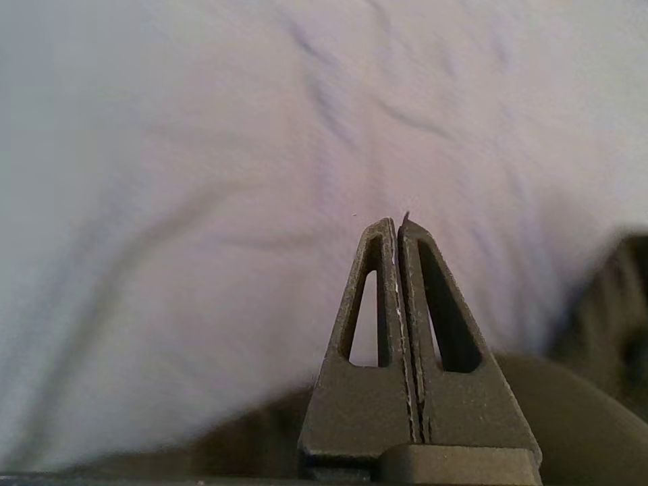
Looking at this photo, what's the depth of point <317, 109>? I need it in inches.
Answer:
13.6 inches
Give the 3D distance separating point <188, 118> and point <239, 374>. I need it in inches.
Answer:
6.9 inches
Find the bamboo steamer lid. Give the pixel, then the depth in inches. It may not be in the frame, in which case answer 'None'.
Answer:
None
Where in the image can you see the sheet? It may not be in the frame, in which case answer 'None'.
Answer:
<194, 169>
